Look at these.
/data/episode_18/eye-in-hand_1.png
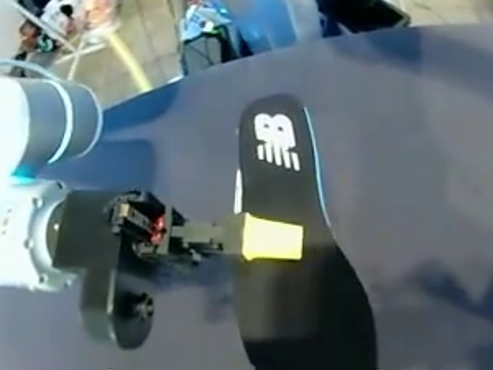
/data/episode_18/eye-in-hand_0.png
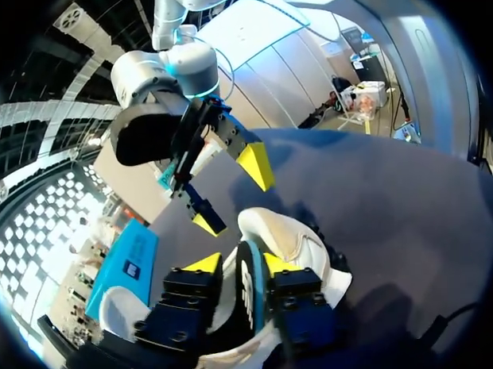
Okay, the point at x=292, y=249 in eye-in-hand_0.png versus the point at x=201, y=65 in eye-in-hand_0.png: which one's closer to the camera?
The point at x=292, y=249 in eye-in-hand_0.png is closest.
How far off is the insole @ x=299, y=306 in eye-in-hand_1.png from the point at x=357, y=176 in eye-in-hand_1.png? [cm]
I get 28.7 cm.
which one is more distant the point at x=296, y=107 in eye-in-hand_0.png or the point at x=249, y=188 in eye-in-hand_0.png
The more distant is the point at x=296, y=107 in eye-in-hand_0.png.
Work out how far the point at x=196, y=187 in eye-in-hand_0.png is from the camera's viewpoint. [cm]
Roughly 73.1 cm from the viewpoint.
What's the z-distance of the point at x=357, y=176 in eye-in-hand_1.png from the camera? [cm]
It's about 45.7 cm away.
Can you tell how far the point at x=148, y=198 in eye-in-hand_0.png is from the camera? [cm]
That's 225.8 cm.
